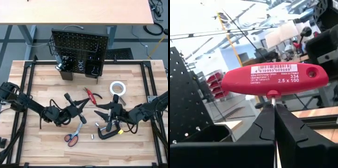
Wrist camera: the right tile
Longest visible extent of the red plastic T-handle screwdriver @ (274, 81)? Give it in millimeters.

Approx. 79 millimetres

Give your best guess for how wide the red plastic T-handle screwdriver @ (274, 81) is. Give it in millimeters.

Approx. 27 millimetres

